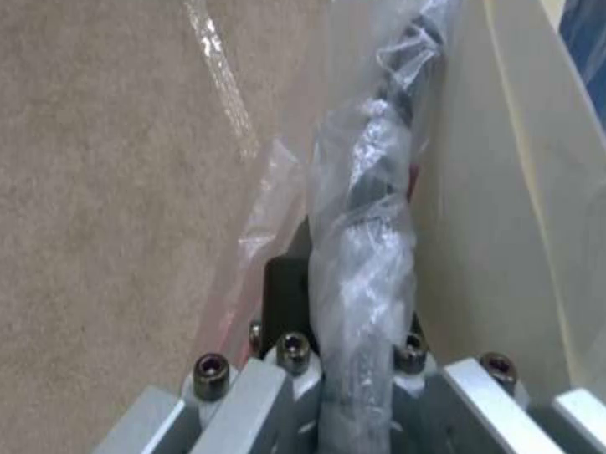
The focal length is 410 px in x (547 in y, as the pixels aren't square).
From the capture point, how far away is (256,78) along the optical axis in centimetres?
73.6

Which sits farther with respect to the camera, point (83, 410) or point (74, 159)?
point (74, 159)

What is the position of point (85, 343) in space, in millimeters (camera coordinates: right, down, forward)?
(-253, 102, 460)

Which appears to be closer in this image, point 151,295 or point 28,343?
point 28,343

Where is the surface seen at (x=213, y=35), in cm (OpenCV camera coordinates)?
(-15.6, -25.2, 71.5)

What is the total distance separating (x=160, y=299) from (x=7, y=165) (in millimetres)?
218

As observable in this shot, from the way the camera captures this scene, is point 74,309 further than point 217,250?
No

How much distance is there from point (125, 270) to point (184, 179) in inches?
5.42

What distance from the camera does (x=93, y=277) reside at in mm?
488

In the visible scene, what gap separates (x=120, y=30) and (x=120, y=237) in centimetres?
26.1

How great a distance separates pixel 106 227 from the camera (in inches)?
20.27

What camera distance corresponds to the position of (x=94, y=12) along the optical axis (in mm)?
606

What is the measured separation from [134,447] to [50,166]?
1.732ft

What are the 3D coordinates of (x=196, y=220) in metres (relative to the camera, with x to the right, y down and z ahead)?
(-0.154, -0.007, 0.585)

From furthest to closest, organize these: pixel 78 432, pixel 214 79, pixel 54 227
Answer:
pixel 214 79 > pixel 54 227 > pixel 78 432

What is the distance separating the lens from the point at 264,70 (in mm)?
750

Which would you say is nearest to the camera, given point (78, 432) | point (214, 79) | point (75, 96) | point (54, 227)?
point (78, 432)

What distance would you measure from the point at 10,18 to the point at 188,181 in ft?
0.930

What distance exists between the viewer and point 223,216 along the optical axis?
1.995ft

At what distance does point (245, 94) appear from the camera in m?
0.709

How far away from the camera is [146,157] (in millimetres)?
575

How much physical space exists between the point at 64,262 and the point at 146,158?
0.517 ft

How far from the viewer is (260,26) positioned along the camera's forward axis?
783 millimetres
